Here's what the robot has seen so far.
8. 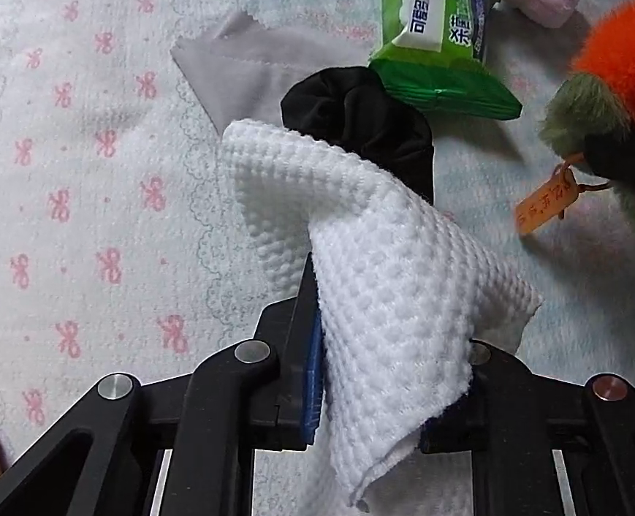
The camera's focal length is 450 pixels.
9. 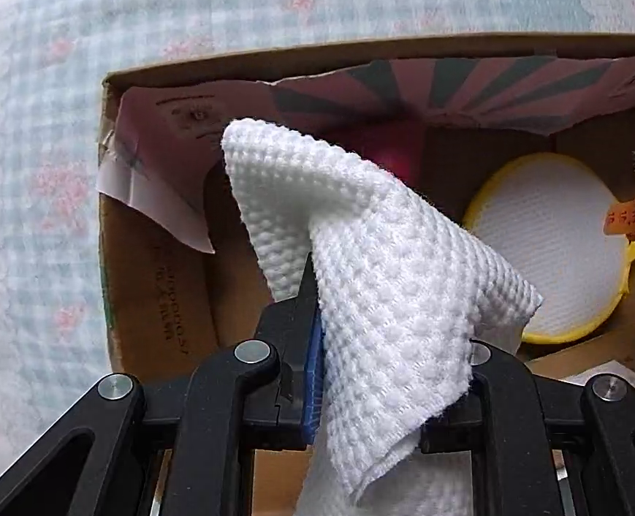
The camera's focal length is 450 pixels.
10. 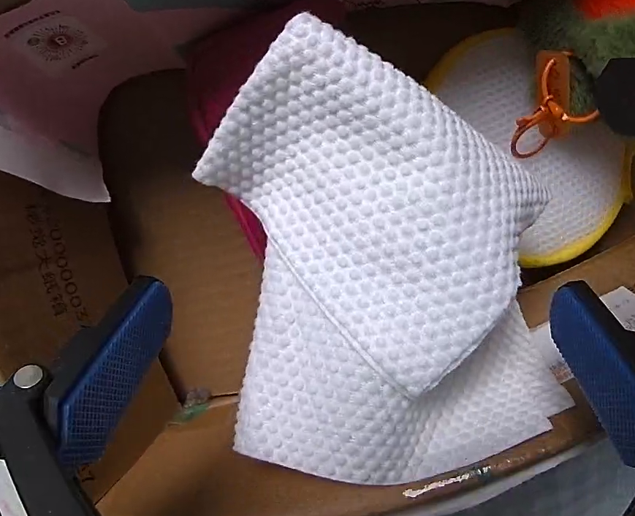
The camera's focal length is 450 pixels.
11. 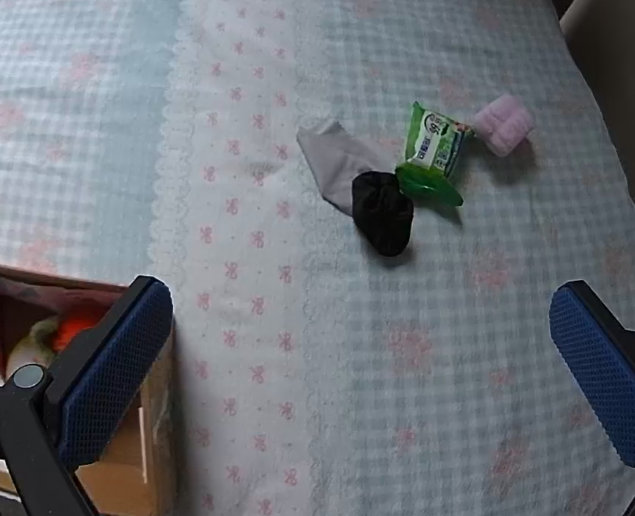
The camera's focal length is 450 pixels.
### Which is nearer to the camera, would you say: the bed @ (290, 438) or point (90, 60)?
the bed @ (290, 438)

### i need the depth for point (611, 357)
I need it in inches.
3.2 inches

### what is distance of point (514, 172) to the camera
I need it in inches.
17.8 inches

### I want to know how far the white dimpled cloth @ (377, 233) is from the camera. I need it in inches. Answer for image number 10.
4.7 inches

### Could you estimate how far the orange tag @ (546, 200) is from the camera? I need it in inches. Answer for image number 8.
6.3 inches

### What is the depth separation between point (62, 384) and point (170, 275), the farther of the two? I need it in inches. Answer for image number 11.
12.4 inches

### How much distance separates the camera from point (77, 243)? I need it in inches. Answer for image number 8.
7.1 inches

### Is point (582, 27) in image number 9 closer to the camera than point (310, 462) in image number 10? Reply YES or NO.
NO

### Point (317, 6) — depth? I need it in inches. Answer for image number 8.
8.7 inches

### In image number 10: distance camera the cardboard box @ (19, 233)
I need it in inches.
5.1 inches

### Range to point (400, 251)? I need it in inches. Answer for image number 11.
16.0 inches

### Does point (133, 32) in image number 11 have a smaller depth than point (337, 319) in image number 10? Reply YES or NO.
NO

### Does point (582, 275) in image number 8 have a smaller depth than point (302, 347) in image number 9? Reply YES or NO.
NO

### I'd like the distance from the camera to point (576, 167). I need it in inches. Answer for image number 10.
6.8 inches

